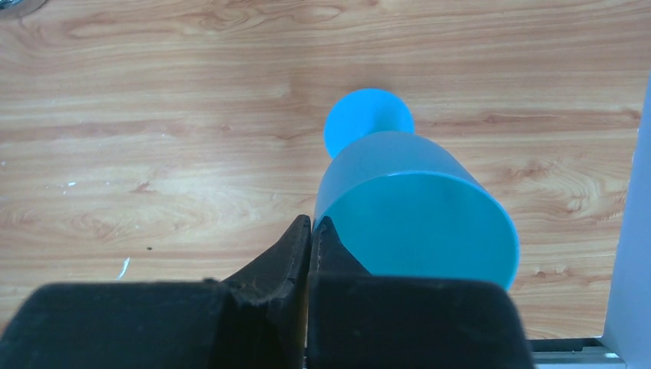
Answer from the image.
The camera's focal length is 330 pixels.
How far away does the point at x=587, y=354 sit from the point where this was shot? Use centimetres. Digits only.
40.5
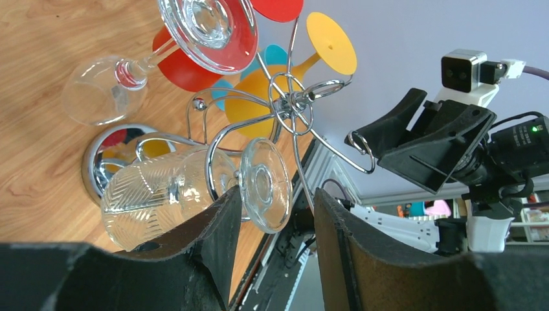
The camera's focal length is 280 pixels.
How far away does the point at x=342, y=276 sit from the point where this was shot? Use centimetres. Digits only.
7.9
